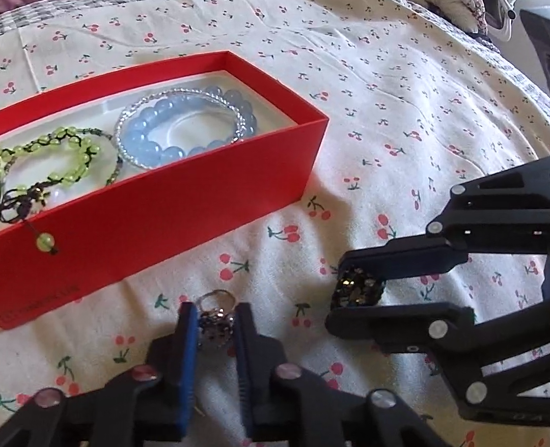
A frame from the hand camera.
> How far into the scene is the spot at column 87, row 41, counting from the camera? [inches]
9.4 inches, roughly.
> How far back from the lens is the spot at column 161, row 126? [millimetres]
145 millimetres.
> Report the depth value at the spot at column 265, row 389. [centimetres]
The spot at column 265, row 389 sits about 7.5 centimetres away.
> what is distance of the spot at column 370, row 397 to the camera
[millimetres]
Depth: 71 millimetres.
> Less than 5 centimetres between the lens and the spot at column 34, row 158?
No.
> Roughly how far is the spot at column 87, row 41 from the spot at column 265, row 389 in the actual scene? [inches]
I'd say 13.2 inches.
